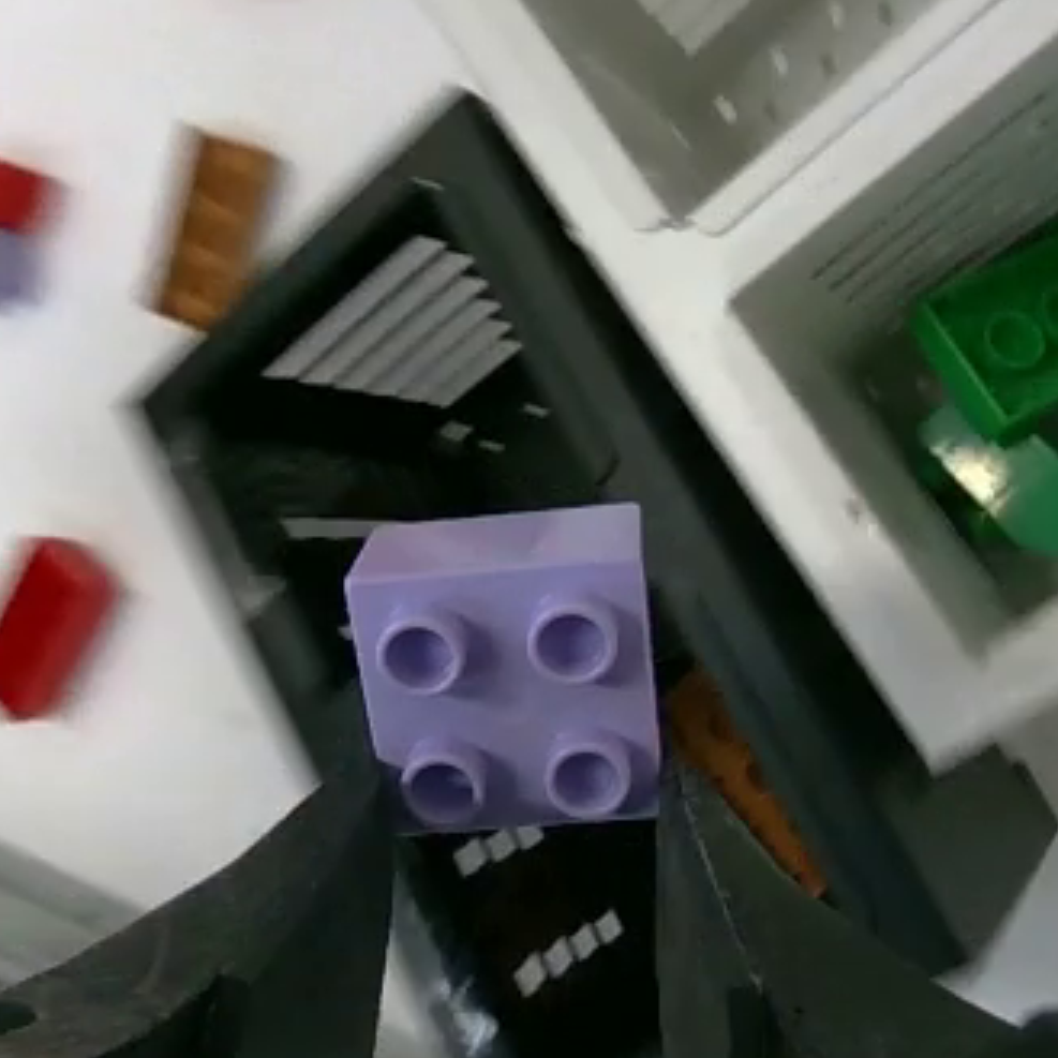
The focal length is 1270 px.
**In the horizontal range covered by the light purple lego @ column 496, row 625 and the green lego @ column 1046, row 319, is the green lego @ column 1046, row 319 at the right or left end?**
right

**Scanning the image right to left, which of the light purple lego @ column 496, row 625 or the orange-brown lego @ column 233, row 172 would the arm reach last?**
the orange-brown lego

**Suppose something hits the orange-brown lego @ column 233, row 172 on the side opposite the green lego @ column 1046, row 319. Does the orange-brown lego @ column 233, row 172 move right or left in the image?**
right

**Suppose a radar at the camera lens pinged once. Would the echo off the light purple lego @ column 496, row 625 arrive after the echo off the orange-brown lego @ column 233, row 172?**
no

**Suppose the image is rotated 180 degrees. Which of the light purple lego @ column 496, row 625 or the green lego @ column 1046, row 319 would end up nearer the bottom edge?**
the green lego

